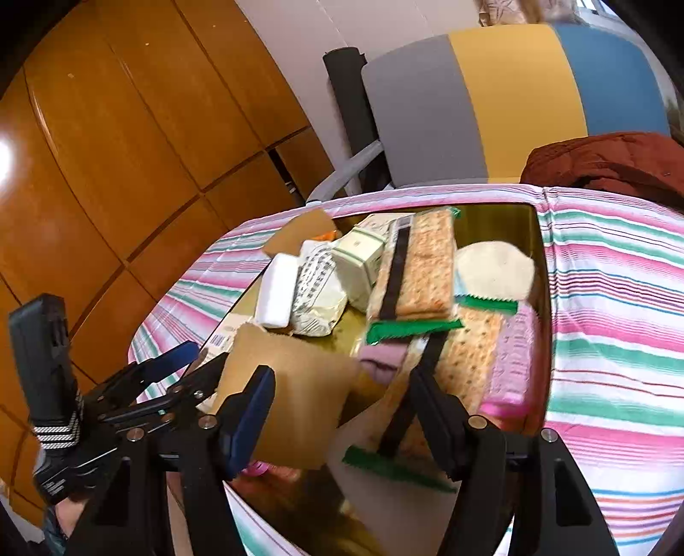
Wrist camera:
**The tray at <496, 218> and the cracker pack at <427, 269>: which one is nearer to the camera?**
cracker pack

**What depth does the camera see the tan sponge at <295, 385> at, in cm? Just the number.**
12.8

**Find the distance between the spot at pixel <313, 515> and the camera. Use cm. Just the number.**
13.1

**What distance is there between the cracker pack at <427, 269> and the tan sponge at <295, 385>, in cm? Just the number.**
9.4

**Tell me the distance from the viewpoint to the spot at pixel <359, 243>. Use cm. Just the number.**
18.1

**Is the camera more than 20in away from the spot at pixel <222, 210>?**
yes

